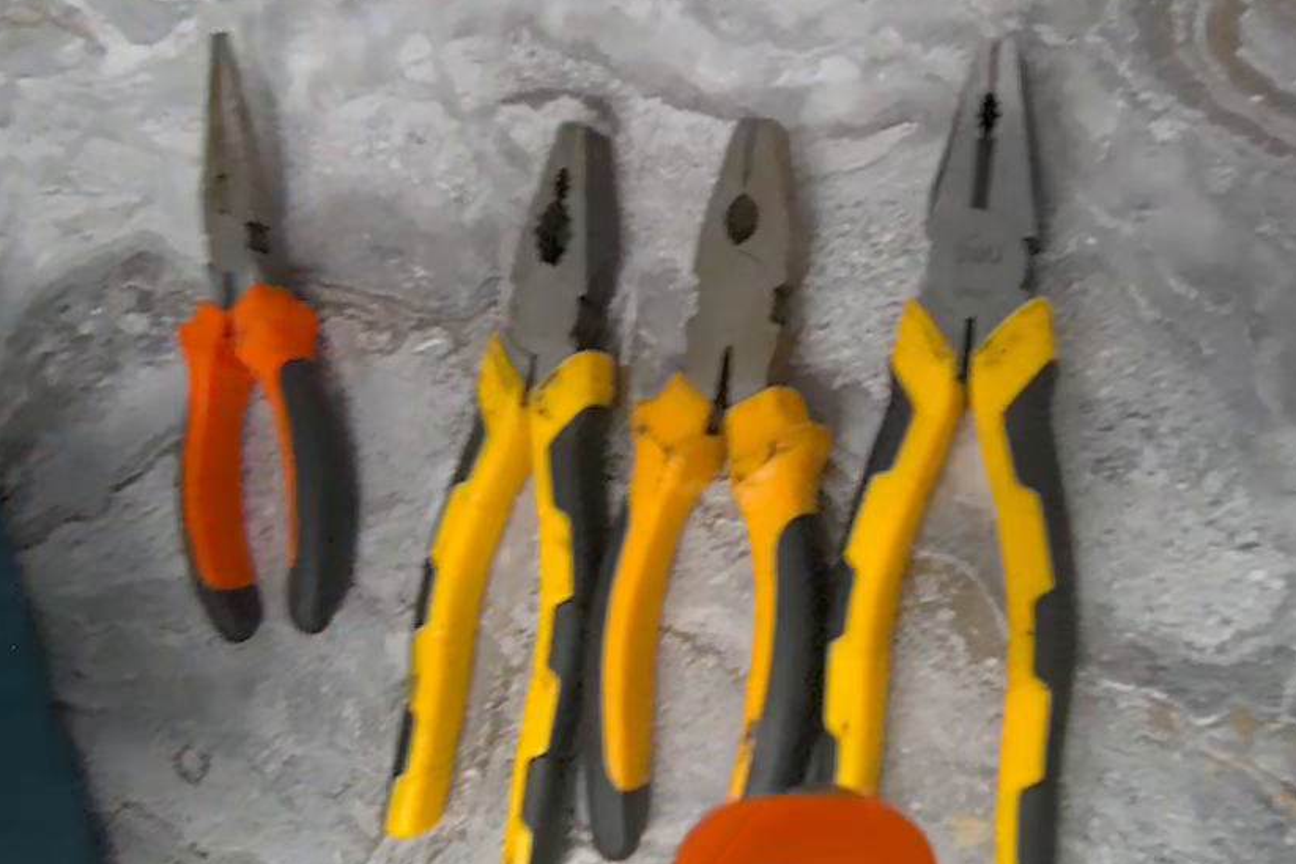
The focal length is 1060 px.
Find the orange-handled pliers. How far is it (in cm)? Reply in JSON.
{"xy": [248, 343], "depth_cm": 29.3}
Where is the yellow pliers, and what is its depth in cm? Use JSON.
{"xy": [972, 343], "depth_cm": 22.3}
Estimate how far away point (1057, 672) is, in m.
0.21
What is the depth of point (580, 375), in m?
0.26
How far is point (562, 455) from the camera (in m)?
0.26
